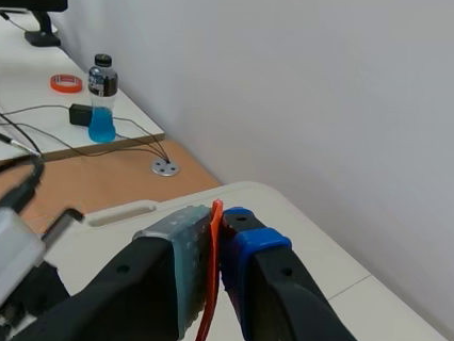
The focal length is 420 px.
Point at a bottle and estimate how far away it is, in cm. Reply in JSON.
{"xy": [103, 78], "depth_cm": 98.8}
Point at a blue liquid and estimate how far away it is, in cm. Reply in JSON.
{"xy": [100, 131], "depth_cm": 108.8}
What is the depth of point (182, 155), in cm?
115.5
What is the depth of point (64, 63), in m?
1.39
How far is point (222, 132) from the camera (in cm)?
102.7
